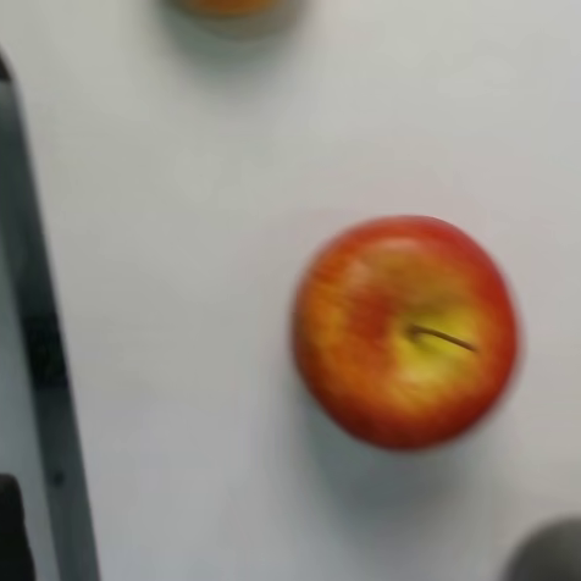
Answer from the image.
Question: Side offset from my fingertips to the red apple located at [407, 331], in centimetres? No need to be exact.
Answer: 3 cm right

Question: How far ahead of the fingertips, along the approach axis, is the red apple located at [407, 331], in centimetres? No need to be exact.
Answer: About 11 cm

